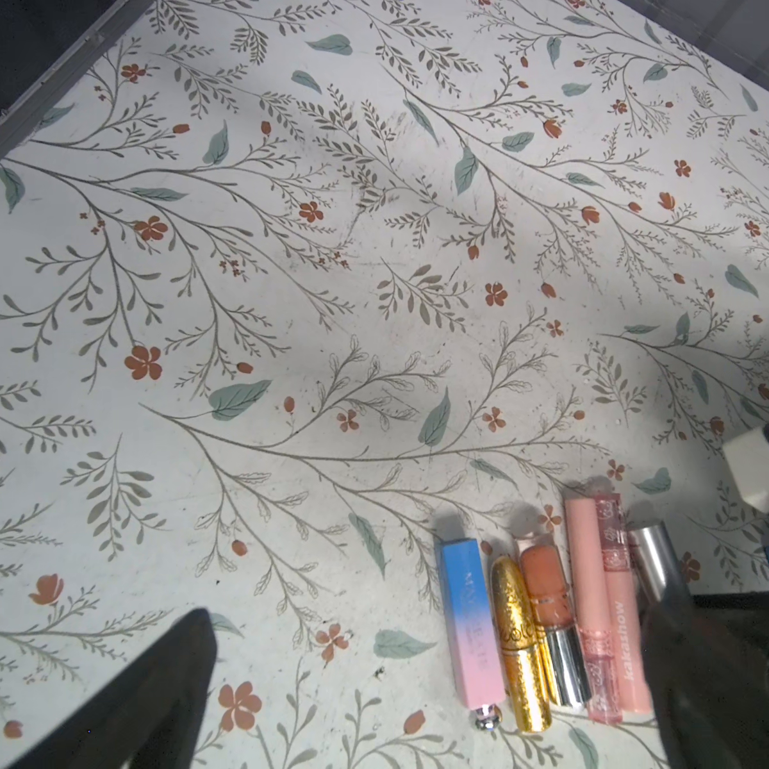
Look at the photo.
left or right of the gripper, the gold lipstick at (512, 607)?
Right.

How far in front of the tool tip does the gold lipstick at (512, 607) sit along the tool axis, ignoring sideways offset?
Around 3.3 in.

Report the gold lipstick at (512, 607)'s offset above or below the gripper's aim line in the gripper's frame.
4.1 in down.

